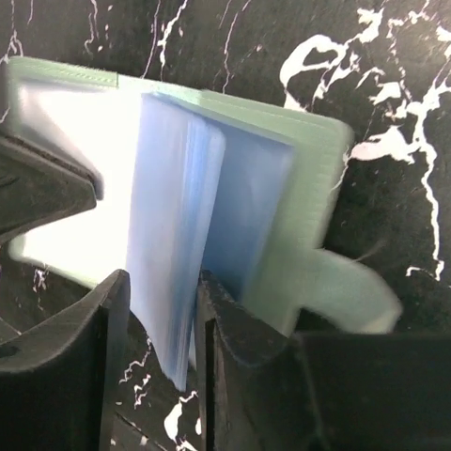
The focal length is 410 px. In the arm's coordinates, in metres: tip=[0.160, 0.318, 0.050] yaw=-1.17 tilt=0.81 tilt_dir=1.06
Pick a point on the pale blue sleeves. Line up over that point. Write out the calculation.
Pale blue sleeves: at (176, 235)
Spot straight below the gripper: (172, 270)
Error right in the picture ≈ 0.002 m
Error up in the picture ≈ 0.014 m
Picture right, in the arm's axes = (cos(yaw), sin(yaw)) = (cos(-1.17), sin(-1.17)) = (0.390, -0.921)
Picture up, in the arm's axes = (-sin(yaw), cos(yaw)) = (0.921, 0.390)
Move = error right × picture right + error up × picture up = 0.002 × (0.390, -0.921) + 0.014 × (0.921, 0.390) = (0.014, 0.004) m
New position = tip + move = (0.160, 0.318) + (0.014, 0.004) = (0.174, 0.322) m
Length of the move = √(0.014² + 0.004²) = 0.015 m
Lined up before the move (within 0.02 m)? 0.015 < 0.02, so yes
